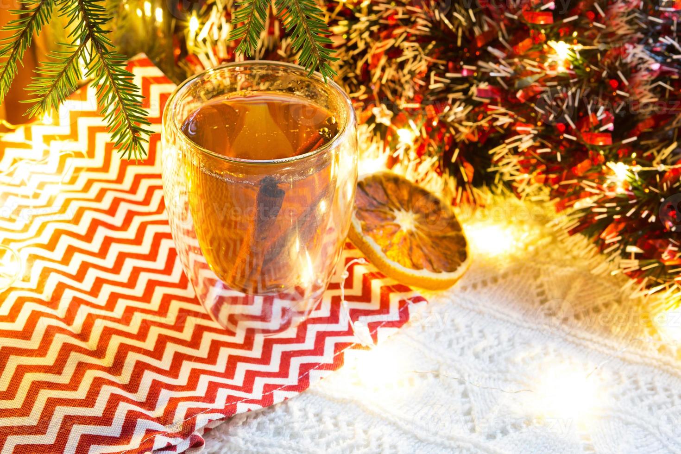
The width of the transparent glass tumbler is 8.0 cm.
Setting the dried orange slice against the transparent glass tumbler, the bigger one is the transparent glass tumbler.
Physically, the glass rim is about 8.0 cm in length.
